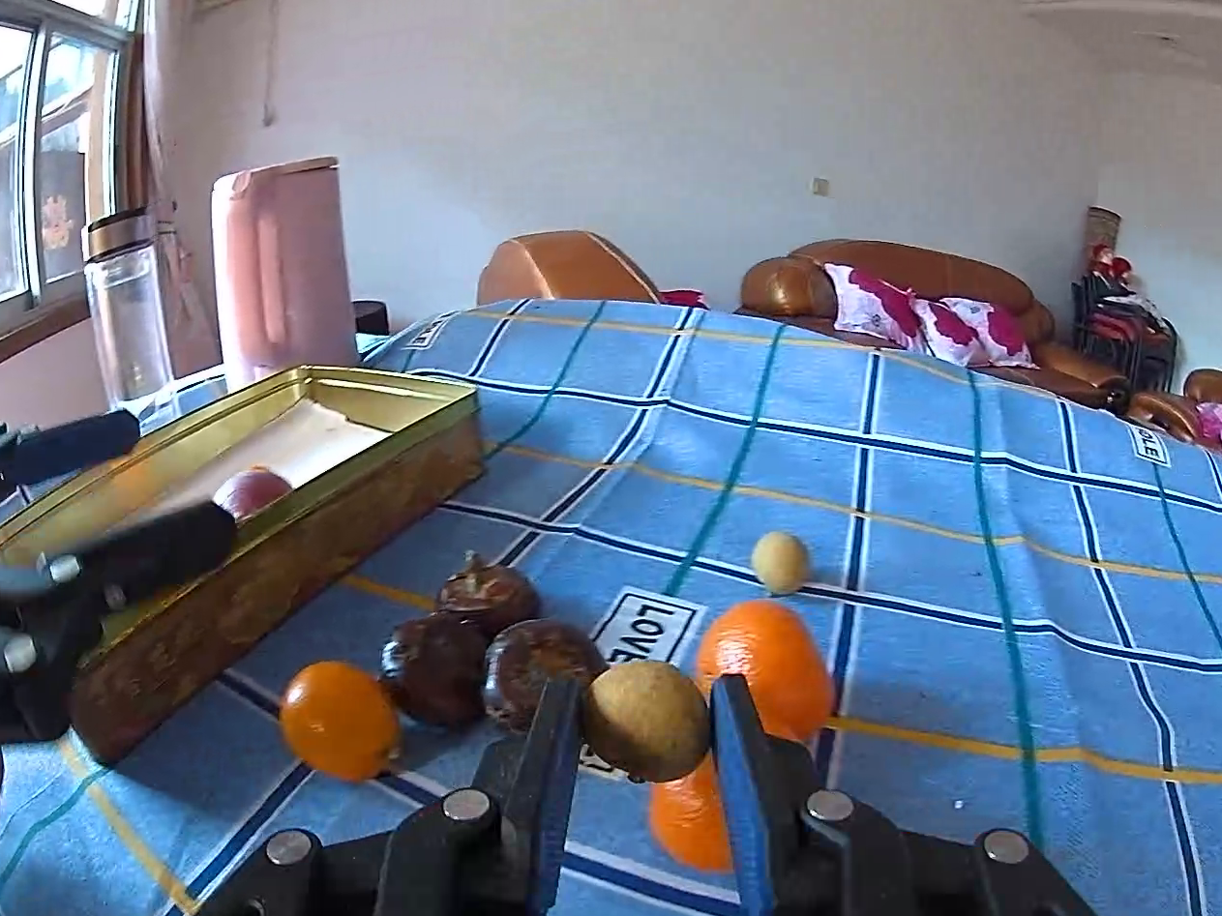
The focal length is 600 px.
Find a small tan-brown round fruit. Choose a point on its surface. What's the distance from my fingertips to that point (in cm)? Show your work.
Where the fingertips would meet: at (645, 701), depth ≈ 12.9 cm
Small tan-brown round fruit: at (646, 723), depth ≈ 10.9 cm
Ahead = object depth - fingertip depth = 10.9 - 12.9 = -2.0 cm
Right of the fingertips ≈ 0.0 cm
Down from the fingertips ≈ -0.2 cm
Straight-line distance = √(ahead² + right² + down²) = √((-2.0)² + 0.0² + (-0.2)²) = 2.0 cm
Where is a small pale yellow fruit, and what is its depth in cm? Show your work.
Pixel: (777, 559)
Edges: (751, 563), (810, 563)
Span in the image = 810 - 751 = 59 px
Actual span ≈ 2.6 cm
Distance = focal length · actual span / span in the image = 600 · 2.6 / 59 = 26.4 cm
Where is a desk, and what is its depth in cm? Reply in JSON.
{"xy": [1067, 645], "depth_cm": 21.8}
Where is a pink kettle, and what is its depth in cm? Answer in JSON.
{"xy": [282, 269], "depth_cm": 38.6}
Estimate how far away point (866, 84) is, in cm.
218.3
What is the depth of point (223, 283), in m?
0.39
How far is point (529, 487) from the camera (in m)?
0.34
